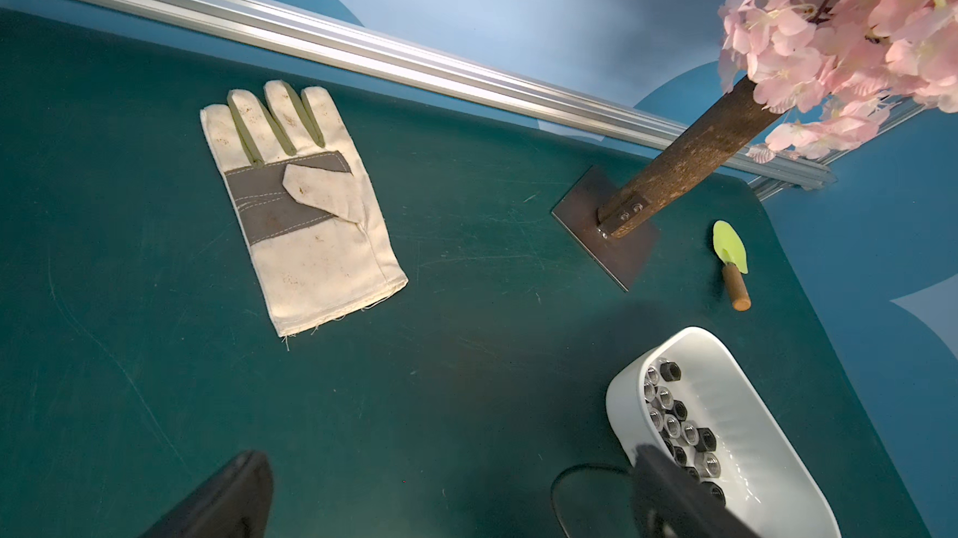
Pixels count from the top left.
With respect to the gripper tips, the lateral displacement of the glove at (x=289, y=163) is 16.5 centimeters left.
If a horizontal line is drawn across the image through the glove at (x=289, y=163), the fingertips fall below it.
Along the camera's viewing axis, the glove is 37.0 centimeters out.
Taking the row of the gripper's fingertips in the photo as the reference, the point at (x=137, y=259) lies above it.
